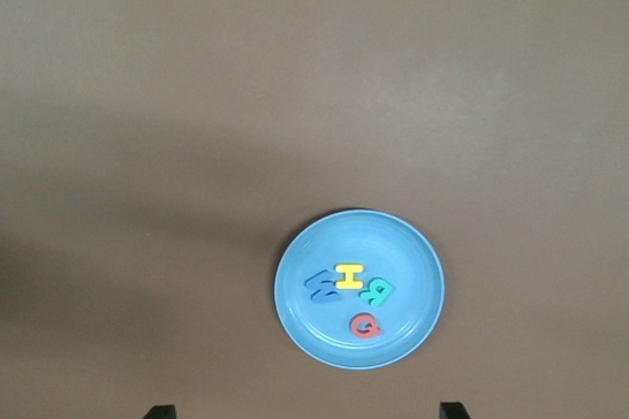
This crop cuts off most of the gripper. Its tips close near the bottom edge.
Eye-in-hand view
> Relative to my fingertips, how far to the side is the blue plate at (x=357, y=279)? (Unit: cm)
right: 3.6
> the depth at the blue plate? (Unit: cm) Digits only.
53.0
